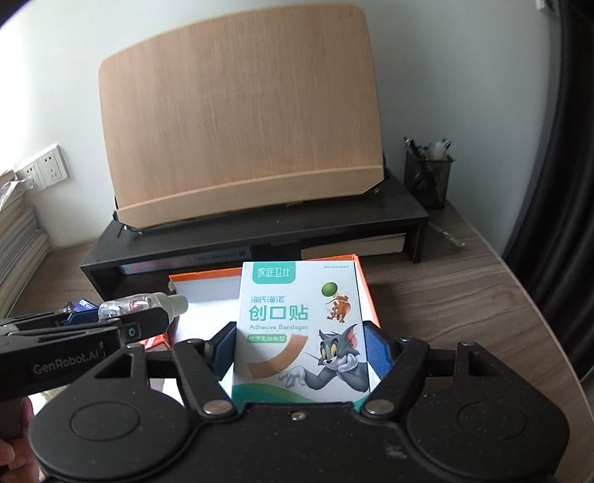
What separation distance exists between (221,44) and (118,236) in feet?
1.031

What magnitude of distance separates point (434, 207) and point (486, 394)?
0.473 m

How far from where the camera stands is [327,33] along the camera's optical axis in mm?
265

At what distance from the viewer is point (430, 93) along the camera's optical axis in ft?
1.322

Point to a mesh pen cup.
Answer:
(427,178)

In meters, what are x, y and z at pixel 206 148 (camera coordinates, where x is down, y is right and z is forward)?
(-0.145, -0.119, 0.325)

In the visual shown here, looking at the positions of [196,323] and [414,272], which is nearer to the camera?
[196,323]

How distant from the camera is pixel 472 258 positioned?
0.352 metres

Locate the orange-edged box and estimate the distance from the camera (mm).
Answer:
[202, 277], 319 mm

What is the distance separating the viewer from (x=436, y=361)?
8.2cm

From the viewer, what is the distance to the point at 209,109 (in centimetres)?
30.4

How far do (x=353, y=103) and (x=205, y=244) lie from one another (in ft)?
0.842

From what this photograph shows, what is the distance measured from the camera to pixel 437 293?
31.4cm

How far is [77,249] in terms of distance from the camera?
1.653 feet

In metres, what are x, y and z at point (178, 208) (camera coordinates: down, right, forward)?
(-0.069, -0.162, 0.342)

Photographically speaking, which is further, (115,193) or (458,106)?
(458,106)

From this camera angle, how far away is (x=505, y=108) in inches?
16.07

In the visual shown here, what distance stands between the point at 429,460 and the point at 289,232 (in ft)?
0.944

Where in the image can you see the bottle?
(134, 307)

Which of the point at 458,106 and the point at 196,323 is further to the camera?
the point at 458,106
